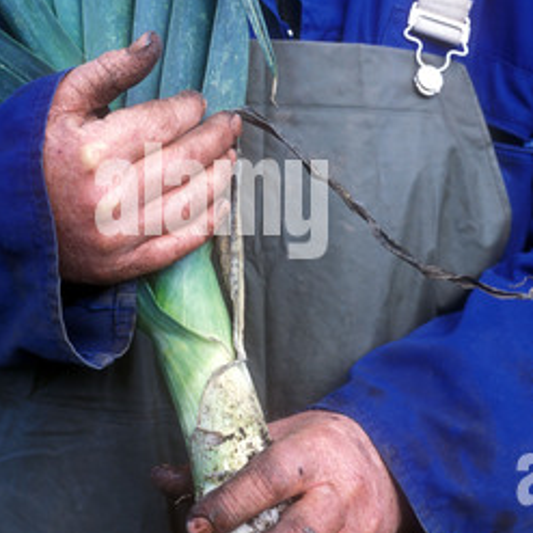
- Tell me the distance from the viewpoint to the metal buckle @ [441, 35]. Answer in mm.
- 1078 millimetres
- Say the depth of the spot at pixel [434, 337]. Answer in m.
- 1.038 metres
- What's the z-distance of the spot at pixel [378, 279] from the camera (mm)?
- 1068 millimetres
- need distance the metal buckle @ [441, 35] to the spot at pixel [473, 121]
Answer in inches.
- 2.5 inches
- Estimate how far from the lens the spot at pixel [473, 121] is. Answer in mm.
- 1091 millimetres
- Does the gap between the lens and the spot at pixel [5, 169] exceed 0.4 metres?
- yes
